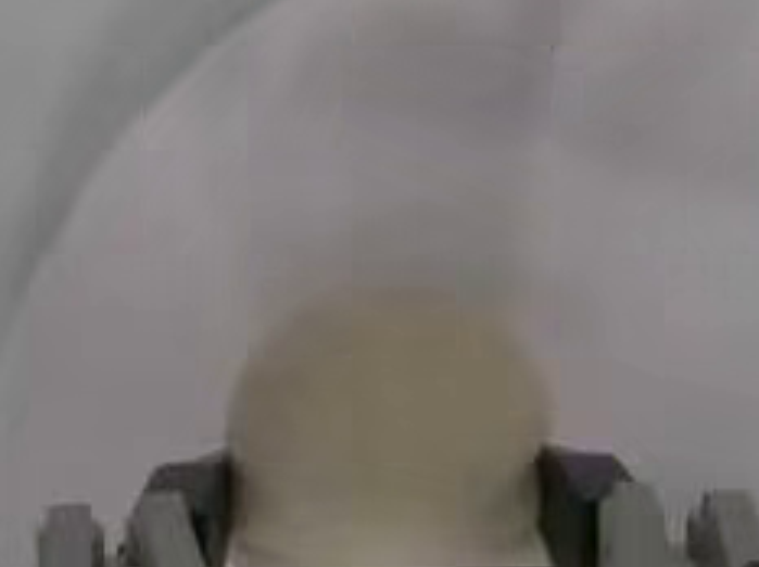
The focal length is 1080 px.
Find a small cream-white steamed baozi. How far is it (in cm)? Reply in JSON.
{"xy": [386, 418], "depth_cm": 23.0}
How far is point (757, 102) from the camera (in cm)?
28.4
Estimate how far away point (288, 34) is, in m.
0.26
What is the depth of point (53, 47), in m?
0.29
